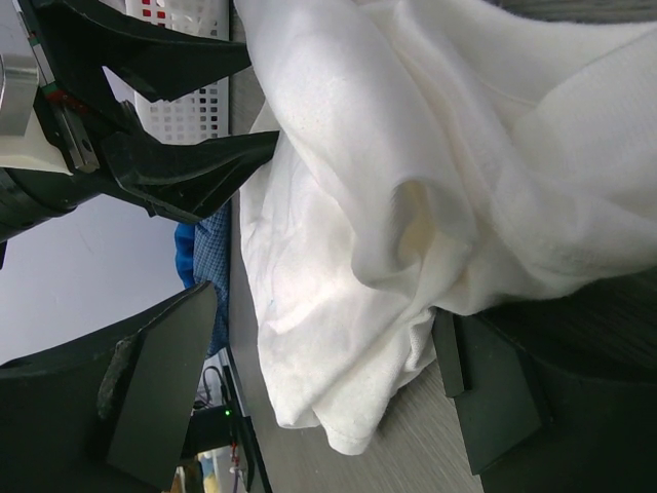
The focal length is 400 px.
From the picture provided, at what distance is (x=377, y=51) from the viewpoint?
0.099 meters

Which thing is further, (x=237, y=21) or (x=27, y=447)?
(x=237, y=21)

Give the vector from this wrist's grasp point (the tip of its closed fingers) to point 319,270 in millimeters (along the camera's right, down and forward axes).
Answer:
(-1, -8, 17)

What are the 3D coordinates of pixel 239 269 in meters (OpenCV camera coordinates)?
(-0.118, 0.031, 0.528)

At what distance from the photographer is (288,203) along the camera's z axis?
0.189m

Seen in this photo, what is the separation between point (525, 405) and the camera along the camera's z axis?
3.19 inches

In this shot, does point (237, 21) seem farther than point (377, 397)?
Yes

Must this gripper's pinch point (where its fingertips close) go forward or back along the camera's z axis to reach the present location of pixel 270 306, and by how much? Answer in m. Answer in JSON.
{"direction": "forward", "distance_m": 0.067}

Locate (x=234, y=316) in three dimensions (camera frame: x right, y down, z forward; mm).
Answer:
(-143, 106, 601)

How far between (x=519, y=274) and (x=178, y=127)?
1.500 feet

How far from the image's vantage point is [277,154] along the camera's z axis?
0.227m

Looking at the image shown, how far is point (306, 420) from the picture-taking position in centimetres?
20.0

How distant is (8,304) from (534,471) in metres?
0.893

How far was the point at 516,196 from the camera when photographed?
77 millimetres

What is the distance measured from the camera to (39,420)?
0.061 meters

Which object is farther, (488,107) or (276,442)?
(276,442)

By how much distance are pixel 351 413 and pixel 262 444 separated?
0.366 metres

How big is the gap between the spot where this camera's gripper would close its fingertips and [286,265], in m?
0.044

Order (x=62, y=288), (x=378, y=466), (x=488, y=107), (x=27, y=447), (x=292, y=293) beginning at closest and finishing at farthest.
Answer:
(x=27, y=447), (x=488, y=107), (x=292, y=293), (x=378, y=466), (x=62, y=288)

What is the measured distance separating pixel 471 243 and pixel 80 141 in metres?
0.172

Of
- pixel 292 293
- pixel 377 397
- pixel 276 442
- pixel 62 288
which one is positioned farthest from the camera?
pixel 62 288

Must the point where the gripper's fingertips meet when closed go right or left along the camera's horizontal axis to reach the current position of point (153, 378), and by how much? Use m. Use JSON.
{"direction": "left", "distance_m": 0.041}

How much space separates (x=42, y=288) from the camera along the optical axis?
0.729 m

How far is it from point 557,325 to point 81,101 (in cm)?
20.6

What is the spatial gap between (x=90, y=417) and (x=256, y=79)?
362mm

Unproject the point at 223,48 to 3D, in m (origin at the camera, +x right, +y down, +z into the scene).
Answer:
(-0.065, -0.120, 0.244)

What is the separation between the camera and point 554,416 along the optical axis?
7.1cm
